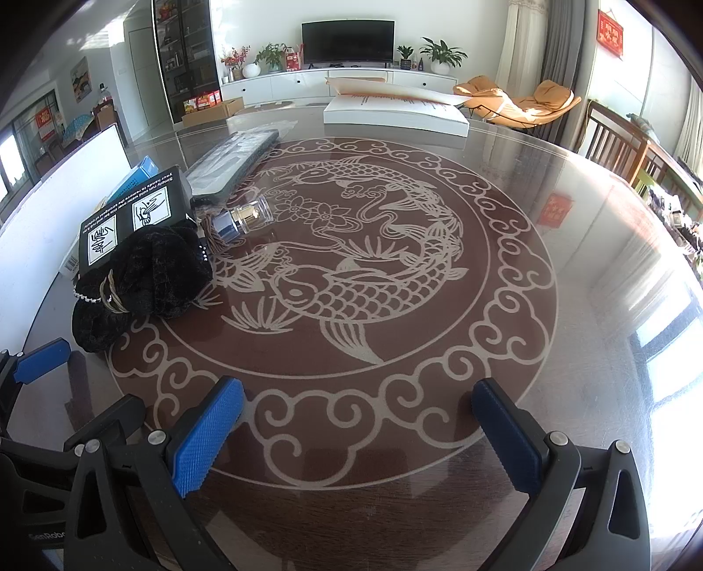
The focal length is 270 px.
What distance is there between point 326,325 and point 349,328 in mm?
12

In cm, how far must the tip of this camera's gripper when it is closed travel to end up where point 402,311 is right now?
3.9

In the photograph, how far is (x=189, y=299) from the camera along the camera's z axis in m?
0.125

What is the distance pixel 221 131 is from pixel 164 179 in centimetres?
28.8

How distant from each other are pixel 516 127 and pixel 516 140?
5.553 ft

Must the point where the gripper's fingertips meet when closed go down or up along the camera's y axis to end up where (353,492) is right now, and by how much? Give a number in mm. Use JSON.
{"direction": "down", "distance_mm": 38}

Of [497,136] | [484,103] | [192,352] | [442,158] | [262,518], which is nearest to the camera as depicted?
[262,518]

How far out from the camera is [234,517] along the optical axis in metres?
0.076

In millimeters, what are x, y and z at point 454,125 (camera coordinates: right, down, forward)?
(134, -240, 296)

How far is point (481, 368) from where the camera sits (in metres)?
0.118

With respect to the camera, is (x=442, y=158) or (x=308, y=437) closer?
(x=308, y=437)

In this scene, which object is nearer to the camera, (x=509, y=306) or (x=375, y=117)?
(x=509, y=306)

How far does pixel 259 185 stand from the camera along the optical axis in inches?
8.43

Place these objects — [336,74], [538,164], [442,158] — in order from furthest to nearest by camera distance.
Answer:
[336,74], [538,164], [442,158]

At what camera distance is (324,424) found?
4.10 inches

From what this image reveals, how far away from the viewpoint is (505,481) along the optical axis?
0.085 metres

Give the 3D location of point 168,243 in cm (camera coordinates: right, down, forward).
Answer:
(-9.4, -2.9, 11.0)

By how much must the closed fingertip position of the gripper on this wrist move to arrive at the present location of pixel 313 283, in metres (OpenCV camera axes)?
(-0.025, -0.046, 0.018)

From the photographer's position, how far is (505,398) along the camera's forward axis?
87 millimetres

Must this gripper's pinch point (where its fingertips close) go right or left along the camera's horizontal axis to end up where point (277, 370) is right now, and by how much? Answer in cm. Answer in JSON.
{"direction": "left", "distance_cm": 3.7}

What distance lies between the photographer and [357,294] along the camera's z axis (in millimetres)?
143

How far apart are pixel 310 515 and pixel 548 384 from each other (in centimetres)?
12.8

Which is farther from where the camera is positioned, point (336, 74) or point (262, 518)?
point (336, 74)

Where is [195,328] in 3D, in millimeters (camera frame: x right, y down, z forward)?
(-88, 15, 130)

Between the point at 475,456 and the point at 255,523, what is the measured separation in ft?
0.316

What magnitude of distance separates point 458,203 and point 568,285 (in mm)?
108

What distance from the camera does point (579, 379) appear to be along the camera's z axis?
0.359 ft
